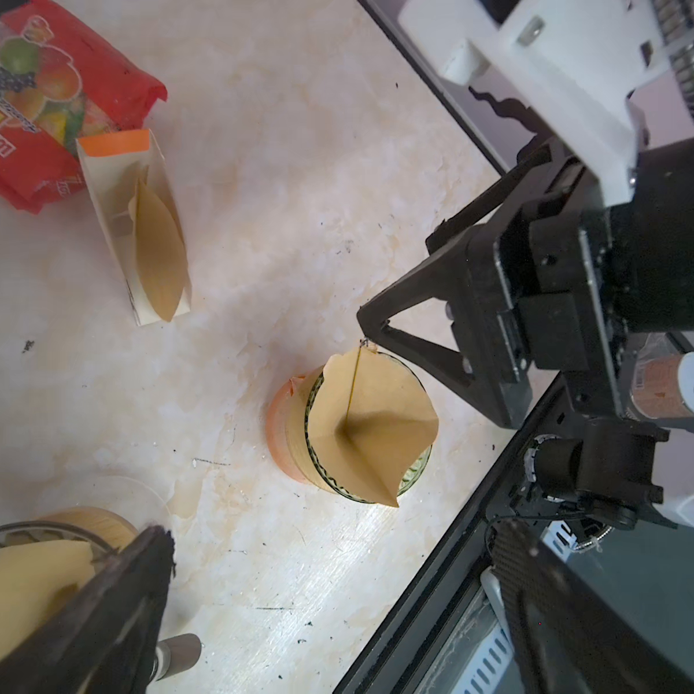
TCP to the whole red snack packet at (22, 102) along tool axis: 0.335 metres
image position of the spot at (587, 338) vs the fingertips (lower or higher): higher
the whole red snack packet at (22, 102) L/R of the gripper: left
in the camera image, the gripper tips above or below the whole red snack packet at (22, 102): below
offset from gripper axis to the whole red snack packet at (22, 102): left 0.270 metres and up 0.103 metres
